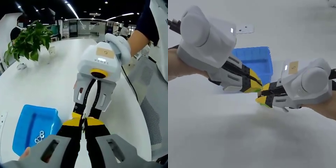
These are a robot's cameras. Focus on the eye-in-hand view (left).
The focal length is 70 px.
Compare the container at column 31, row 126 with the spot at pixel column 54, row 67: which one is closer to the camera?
the container at column 31, row 126
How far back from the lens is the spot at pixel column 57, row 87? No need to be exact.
305 mm
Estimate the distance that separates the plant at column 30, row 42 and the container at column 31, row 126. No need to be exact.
389 mm
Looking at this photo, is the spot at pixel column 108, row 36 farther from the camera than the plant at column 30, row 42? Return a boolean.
false
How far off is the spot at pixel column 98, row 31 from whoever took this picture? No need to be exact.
4831 mm
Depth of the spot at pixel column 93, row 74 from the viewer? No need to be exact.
112 mm
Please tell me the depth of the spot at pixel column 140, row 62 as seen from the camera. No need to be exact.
268 mm
